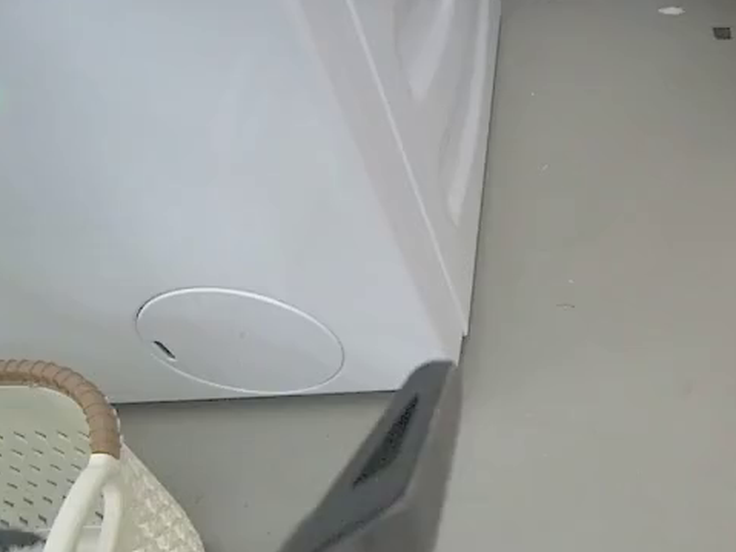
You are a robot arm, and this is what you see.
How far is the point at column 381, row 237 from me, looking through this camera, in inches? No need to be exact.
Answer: It's roughly 15 in from the lens.
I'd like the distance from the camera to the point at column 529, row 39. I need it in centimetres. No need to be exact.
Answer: That's 78 cm.
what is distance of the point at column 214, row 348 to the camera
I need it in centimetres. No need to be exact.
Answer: 48 cm, roughly.
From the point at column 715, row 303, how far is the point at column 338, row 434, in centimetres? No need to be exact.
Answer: Estimated: 28 cm.
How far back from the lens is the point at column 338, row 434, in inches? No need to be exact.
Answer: Its depth is about 20 in.
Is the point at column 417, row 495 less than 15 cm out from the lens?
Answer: yes
